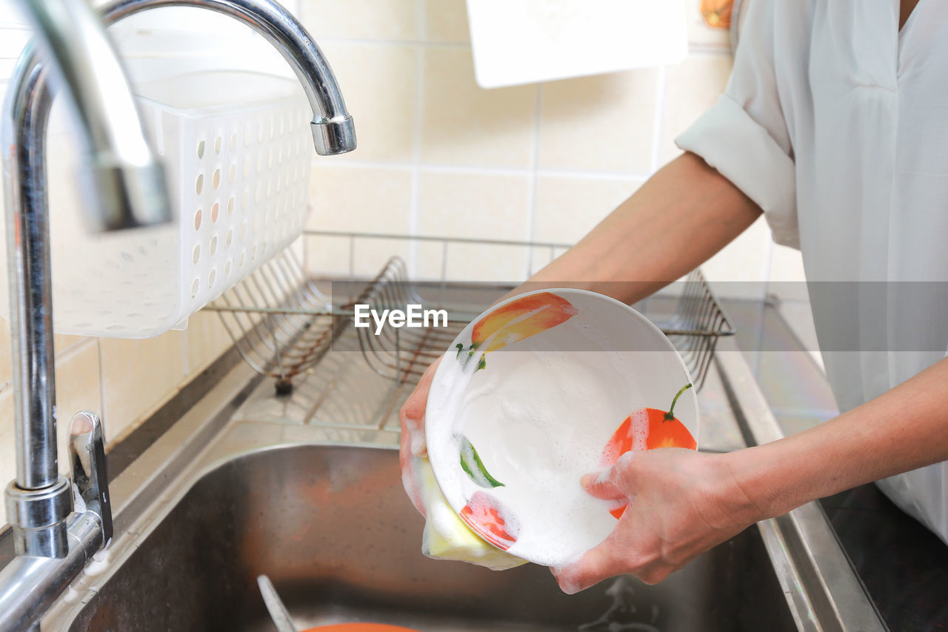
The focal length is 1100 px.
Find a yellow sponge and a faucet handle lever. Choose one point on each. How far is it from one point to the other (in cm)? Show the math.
Yellow sponge: at (454, 530), depth ≈ 67.2 cm
Faucet handle lever: at (90, 469), depth ≈ 62.7 cm
Offset across the image ≈ 21.1 cm
Depth offset = 67.2 - 62.7 = 4.5 cm
Total distance = sqrt(offset across the image^2 + depth offset^2) = sqrt(21.1^2 + 4.5^2) = 21.6 cm
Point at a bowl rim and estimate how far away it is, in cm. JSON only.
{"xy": [559, 293], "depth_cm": 70.1}
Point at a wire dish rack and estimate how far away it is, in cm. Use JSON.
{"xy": [401, 356], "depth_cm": 106.6}
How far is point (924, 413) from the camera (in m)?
0.595
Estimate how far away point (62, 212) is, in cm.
65.3
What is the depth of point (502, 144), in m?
1.199
